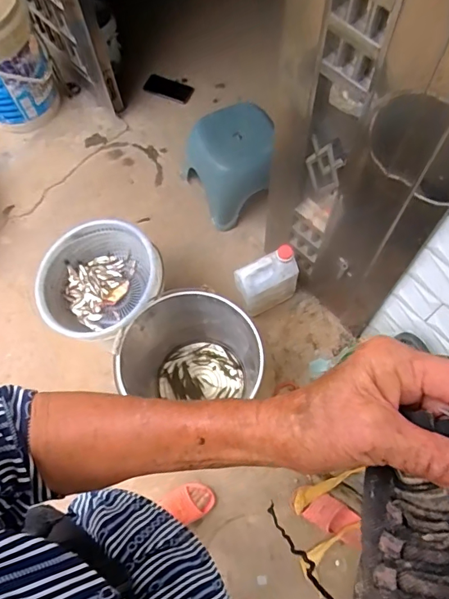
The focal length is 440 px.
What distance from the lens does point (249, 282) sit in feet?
3.764

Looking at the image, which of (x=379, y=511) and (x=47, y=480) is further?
(x=47, y=480)

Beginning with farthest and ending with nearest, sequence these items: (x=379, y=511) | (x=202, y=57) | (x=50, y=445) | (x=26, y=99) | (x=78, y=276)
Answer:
1. (x=202, y=57)
2. (x=26, y=99)
3. (x=78, y=276)
4. (x=50, y=445)
5. (x=379, y=511)

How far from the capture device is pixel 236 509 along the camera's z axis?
109.2 cm

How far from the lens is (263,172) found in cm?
131.1

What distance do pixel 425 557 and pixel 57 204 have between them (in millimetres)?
1500

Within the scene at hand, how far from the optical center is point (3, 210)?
1490mm

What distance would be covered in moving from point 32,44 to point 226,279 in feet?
2.907

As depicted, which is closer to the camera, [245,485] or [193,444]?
[193,444]

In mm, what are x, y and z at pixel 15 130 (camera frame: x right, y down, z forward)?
(-693, -550, 1571)

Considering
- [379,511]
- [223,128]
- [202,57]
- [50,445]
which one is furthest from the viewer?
[202,57]

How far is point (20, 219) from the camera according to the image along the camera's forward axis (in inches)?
57.57

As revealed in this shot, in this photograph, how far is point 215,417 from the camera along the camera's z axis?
243 mm

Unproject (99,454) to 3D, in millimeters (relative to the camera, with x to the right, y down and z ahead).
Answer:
(-77, 96, 266)

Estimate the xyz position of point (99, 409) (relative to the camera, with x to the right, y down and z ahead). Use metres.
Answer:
(-0.079, 0.070, 0.276)

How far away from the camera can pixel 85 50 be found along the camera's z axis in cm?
149.1

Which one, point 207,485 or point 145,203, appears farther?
point 145,203

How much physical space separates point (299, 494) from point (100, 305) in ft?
2.288

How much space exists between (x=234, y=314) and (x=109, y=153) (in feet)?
2.739

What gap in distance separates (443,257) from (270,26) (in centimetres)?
121.6

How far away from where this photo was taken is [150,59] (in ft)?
5.407

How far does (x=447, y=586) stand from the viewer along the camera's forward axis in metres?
0.189

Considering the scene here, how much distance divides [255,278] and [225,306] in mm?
151
